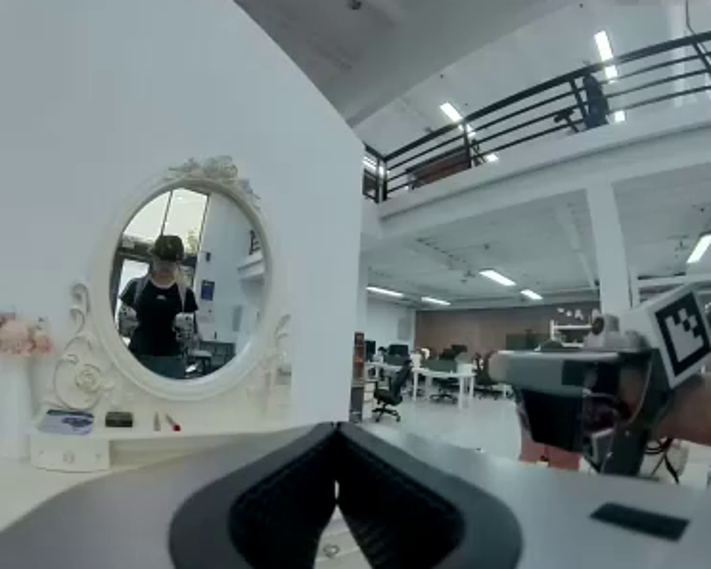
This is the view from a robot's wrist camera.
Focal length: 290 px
Input: distance camera the point at (173, 407)
In cm, please. Answer in JSON.
Output: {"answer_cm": 65.7}
Input: What is the Euclidean distance between the point at (173, 407) and the point at (340, 355) in cm? Answer in JSON.
Output: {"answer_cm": 62.1}
Input: What depth does the camera see the point at (305, 274) at in cm? Answer in JSON.
Output: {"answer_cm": 101.1}
Input: Estimate how far from the lens the point at (464, 119) is. In cm, please. Answer in JSON.
Output: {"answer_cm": 329.9}
Input: The point at (340, 355) — depth in cm? Answer in JSON.
Output: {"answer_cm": 110.6}
Input: So is the point at (225, 403) further from the camera than 100cm, would you say? Answer in JSON.
Output: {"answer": false}
Input: How far does the camera sit from the point at (284, 31) in cm? Answer in JSON.
Output: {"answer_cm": 361.7}
